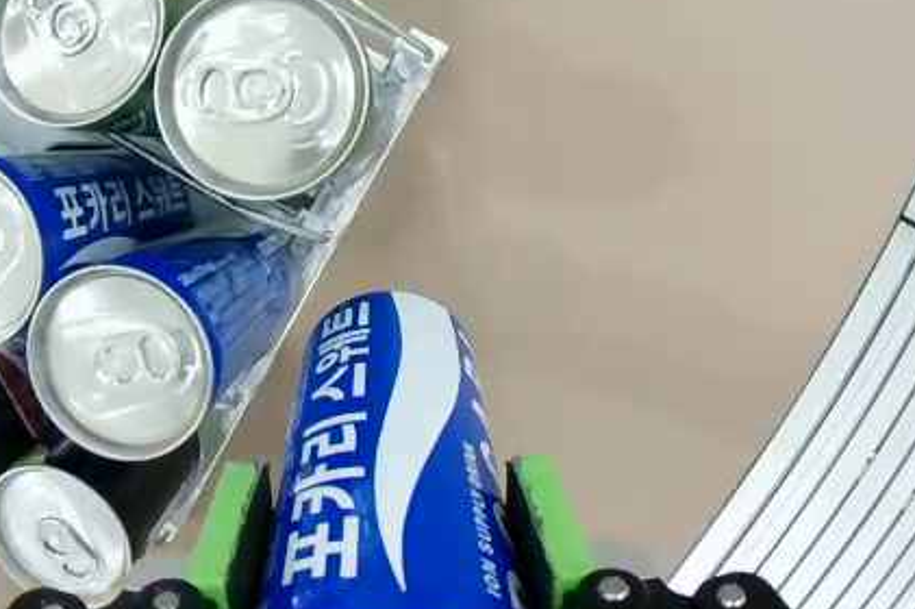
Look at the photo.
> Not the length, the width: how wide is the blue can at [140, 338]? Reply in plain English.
About 4.7 cm.
